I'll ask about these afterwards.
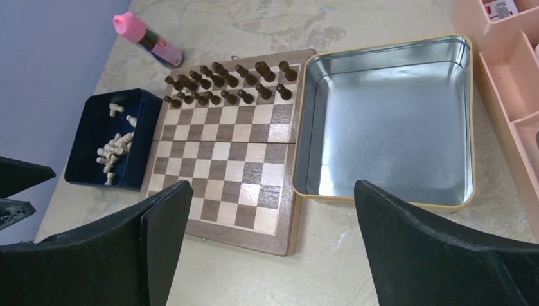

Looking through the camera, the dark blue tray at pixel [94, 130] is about sixty centimetres away.
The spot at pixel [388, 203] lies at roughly eleven centimetres from the camera.
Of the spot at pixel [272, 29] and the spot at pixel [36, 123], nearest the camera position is the spot at pixel [272, 29].
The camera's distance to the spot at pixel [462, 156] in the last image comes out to thirty centimetres.
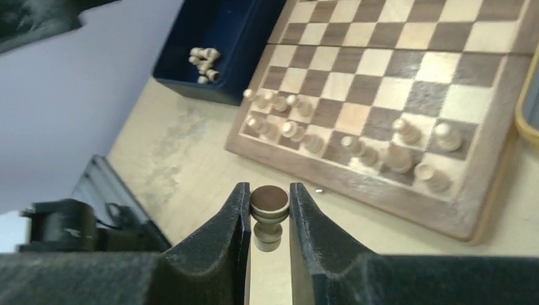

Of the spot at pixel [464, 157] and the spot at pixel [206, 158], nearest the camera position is the spot at pixel [464, 157].
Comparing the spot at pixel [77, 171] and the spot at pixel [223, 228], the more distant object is the spot at pixel [77, 171].
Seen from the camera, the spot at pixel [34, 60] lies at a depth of fifty-nine centimetres.
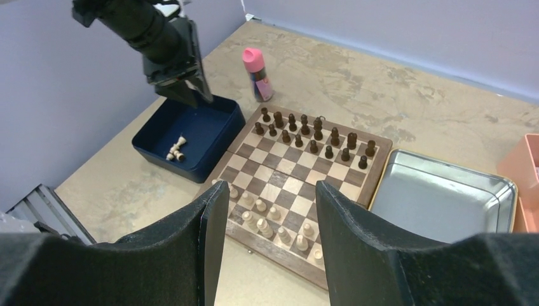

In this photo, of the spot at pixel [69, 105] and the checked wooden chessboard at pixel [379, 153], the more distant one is the spot at pixel [69, 105].
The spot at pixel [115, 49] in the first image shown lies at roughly seventy-one centimetres from the camera.
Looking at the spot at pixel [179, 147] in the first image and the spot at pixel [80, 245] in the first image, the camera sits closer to the spot at pixel [80, 245] in the first image.
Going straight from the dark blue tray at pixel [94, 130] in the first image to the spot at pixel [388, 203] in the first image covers sixty-five centimetres.
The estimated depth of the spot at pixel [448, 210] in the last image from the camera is forty-five centimetres.
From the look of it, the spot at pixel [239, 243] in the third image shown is forty-eight centimetres from the camera.
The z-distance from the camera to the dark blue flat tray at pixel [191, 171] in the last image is fifty-two centimetres.
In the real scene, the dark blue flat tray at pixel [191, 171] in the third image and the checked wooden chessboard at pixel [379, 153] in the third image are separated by thirty-five centimetres, point to point.
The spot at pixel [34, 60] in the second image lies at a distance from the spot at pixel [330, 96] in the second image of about fifty-one centimetres.
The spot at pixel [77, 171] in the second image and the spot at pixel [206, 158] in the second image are thirty-six centimetres apart.
